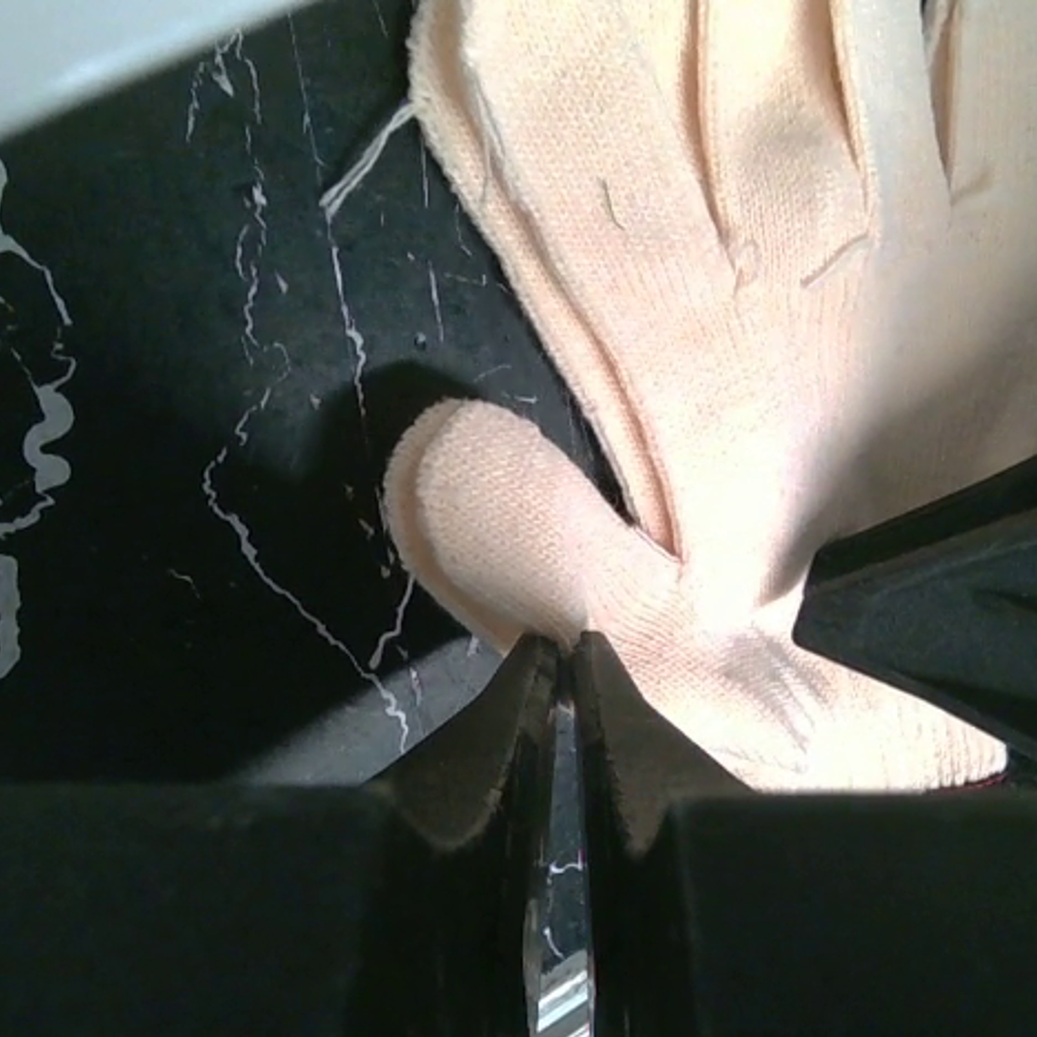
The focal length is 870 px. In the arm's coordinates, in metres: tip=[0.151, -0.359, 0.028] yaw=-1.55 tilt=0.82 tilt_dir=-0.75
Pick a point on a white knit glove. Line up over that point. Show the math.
White knit glove: pixel (778, 231)
Where the gripper would land: (510, 616)
Gap right in the image ≈ 0.046 m
Gap up in the image ≈ 0.068 m
Image right, in the arm's axes = (cos(yaw), sin(yaw)) = (cos(-1.55), sin(-1.55)) = (0.021, -1.000)
Image up, in the arm's axes = (-sin(yaw), cos(yaw)) = (1.000, 0.021)
Move = gap right × image right + gap up × image up = 0.046 × (0.021, -1.000) + 0.068 × (1.000, 0.021) = (0.069, -0.045) m
Goal = tip + move = (0.151, -0.359) + (0.069, -0.045) = (0.220, -0.404) m
Length of the move = √(0.069² + (-0.045)²) = 0.082 m
Lined up to begin with (within 0.02 m)? 0.082 ≥ 0.02, so no
